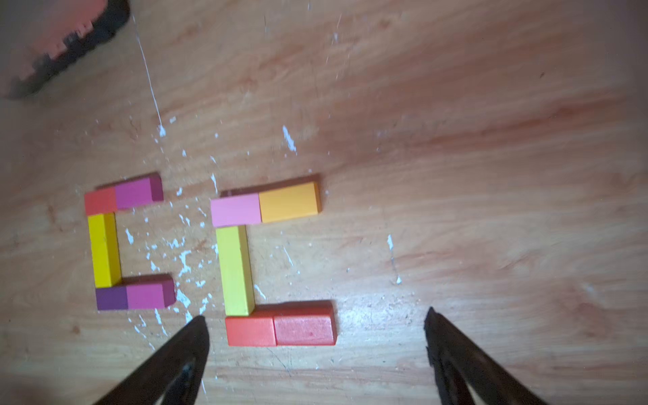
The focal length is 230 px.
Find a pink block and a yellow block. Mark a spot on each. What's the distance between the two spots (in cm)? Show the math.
Pink block: at (237, 210), depth ~ 24.3 cm
Yellow block: at (230, 237), depth ~ 24.9 cm
Offset across the image ~ 2.9 cm
Depth offset = 24.9 - 24.3 = 0.6 cm
Straight-line distance = sqrt(offset across the image**2 + depth offset**2) = sqrt(2.9**2 + 0.6**2) = 3.0 cm
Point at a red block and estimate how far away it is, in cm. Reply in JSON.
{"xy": [250, 331], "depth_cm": 24.1}
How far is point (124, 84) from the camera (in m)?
0.310
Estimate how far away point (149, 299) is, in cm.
27.9
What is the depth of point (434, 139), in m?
0.204
